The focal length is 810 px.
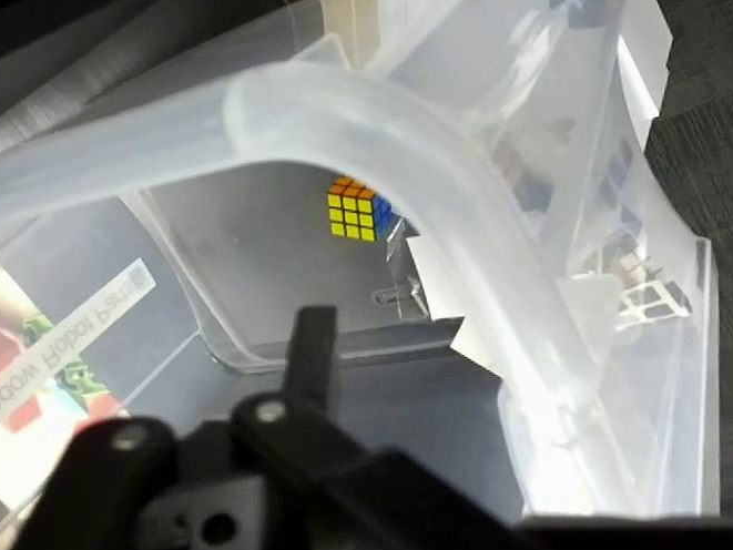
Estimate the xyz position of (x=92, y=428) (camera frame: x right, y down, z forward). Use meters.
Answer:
(-0.036, 0.020, 0.110)

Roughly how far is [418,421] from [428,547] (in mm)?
468

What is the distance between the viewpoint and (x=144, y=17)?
49.6cm

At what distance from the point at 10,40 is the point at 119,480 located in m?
0.282

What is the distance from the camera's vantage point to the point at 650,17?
109.7cm

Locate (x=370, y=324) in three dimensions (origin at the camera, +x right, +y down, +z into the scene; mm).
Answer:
(4, 35, 583)

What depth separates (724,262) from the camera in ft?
4.889

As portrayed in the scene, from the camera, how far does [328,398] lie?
127 mm

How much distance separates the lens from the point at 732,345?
1.588m

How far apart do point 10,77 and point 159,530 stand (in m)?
0.307

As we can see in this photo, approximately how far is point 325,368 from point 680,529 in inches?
2.33

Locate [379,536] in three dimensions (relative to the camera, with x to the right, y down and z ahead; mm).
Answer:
(1, 27, 85)

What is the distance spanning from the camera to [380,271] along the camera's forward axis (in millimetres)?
548

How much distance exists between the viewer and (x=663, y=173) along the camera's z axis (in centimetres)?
143.7

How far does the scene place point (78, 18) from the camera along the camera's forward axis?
1.182ft

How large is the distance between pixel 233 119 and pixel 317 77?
18 millimetres

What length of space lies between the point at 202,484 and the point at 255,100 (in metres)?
0.077

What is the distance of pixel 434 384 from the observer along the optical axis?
0.571m
